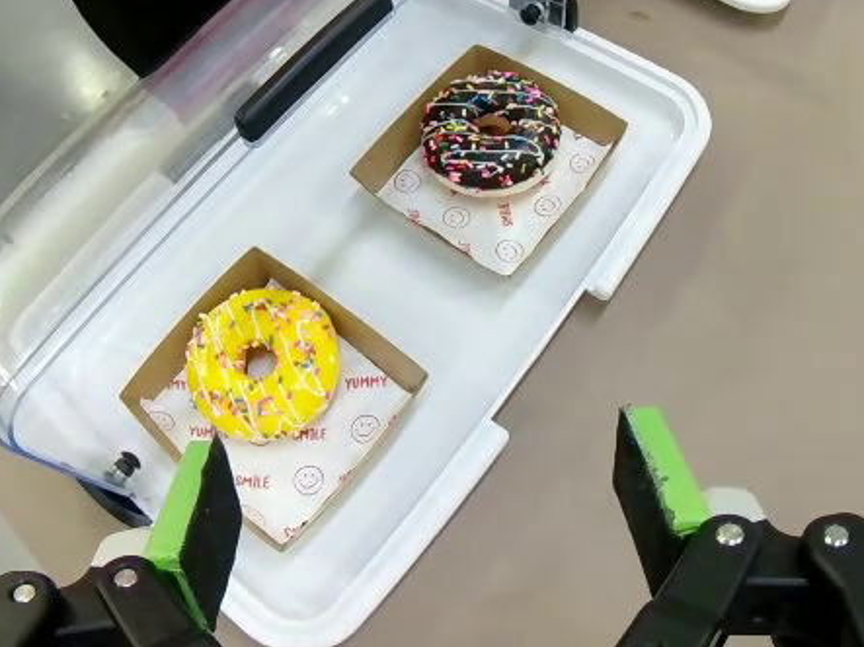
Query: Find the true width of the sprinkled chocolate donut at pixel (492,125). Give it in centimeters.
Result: 9.1 cm
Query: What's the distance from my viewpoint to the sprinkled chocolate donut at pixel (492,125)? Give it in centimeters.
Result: 45.6 cm
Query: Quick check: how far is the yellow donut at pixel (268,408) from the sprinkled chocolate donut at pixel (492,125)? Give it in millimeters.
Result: 227 mm
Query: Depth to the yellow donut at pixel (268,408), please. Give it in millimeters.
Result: 388 mm
